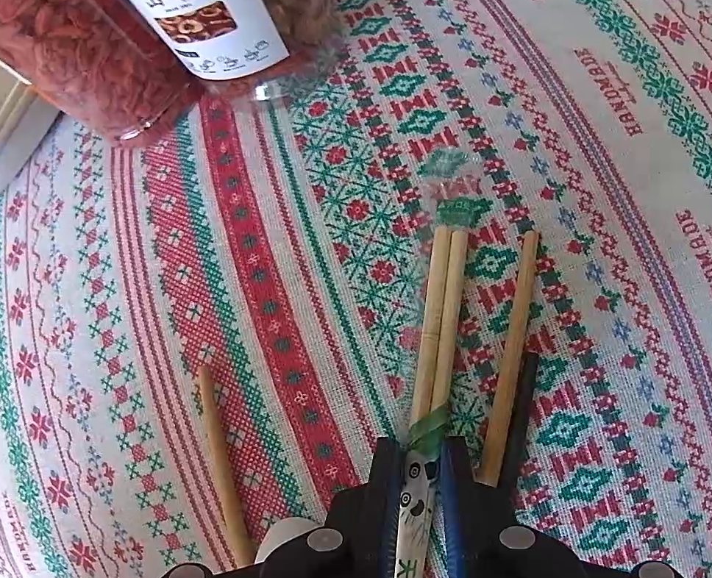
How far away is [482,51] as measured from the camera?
14.5 cm

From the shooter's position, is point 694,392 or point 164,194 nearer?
point 694,392

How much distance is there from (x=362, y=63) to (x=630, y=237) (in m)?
0.112

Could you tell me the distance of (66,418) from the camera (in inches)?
6.04

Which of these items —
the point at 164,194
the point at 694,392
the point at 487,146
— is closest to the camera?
the point at 694,392

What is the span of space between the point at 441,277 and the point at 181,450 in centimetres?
10.3

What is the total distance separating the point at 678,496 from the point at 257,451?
13.2 cm

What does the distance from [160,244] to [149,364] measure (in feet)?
0.142

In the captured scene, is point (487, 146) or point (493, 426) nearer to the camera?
point (493, 426)

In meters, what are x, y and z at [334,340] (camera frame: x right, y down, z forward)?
(-0.007, 0.015, 0.135)

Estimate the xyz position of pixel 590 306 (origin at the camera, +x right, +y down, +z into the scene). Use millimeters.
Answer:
(68, 4, 119)

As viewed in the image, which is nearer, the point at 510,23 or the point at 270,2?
the point at 270,2

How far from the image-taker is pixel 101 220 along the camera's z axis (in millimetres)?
167

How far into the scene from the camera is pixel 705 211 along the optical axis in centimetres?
11.5

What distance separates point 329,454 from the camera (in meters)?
0.128

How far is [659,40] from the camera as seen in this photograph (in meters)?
0.131

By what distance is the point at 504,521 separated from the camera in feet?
0.258

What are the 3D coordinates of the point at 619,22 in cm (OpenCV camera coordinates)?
(9.9, -11.2, 13.6)

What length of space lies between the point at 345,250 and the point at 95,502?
0.138 metres

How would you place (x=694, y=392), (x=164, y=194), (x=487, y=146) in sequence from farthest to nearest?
(x=164, y=194) > (x=487, y=146) > (x=694, y=392)

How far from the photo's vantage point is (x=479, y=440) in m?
0.119

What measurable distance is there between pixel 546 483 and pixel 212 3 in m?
0.164

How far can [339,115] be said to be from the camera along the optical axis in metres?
0.151
